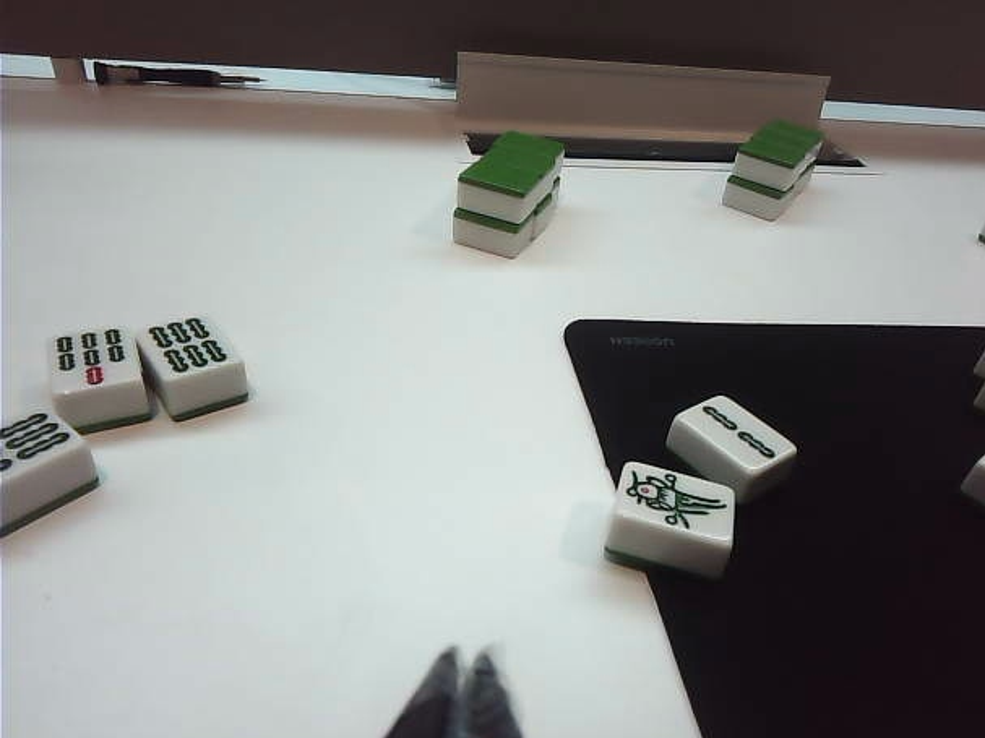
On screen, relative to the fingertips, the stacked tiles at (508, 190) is higher.
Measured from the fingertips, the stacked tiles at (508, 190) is 0.39 m away.
